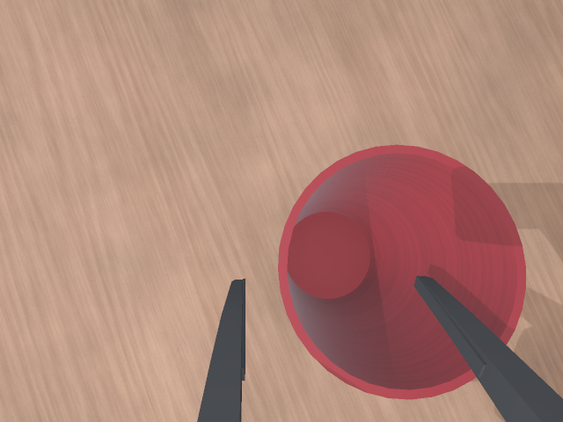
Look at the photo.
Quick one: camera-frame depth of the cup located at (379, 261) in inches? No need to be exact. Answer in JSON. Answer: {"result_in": 8}
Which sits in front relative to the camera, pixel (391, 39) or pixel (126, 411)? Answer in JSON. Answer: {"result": "pixel (126, 411)"}
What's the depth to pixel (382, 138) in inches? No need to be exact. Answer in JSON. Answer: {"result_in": 8}
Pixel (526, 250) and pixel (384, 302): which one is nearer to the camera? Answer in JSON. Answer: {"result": "pixel (384, 302)"}
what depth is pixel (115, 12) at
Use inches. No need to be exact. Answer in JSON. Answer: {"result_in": 8}
